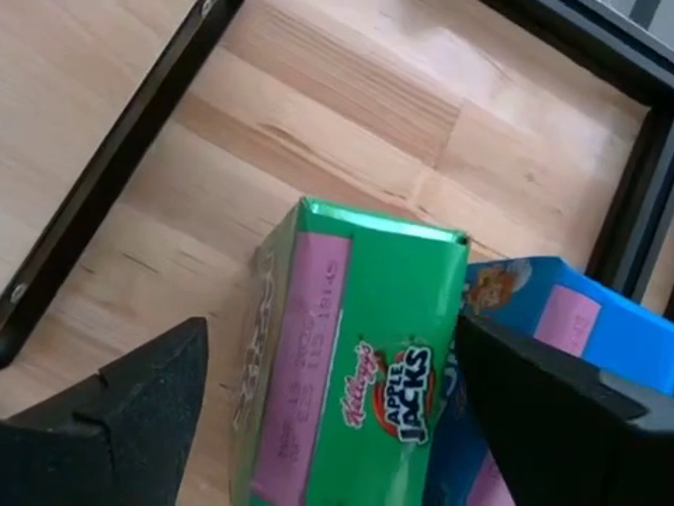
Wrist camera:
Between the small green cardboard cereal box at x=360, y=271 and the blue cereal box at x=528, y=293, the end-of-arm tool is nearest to the small green cardboard cereal box.
